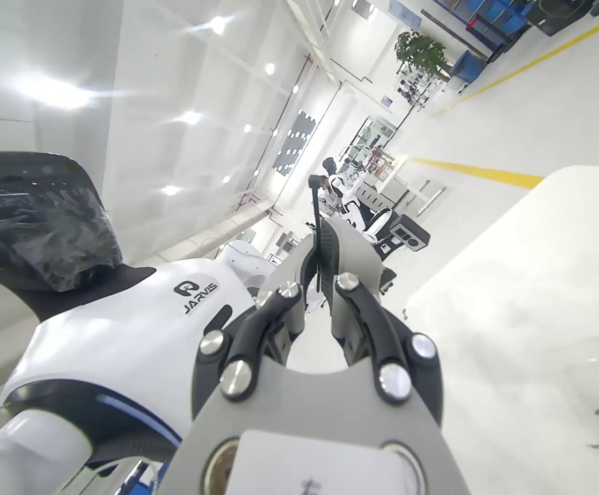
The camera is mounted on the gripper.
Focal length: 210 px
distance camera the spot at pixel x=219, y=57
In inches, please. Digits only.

172.5

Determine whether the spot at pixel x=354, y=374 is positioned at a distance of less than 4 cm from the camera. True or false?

false

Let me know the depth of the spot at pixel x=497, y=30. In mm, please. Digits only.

3503

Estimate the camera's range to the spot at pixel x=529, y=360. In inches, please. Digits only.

14.3

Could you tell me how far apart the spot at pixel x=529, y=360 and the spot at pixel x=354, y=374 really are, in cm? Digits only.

50.2

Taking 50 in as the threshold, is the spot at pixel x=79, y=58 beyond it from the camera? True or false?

true

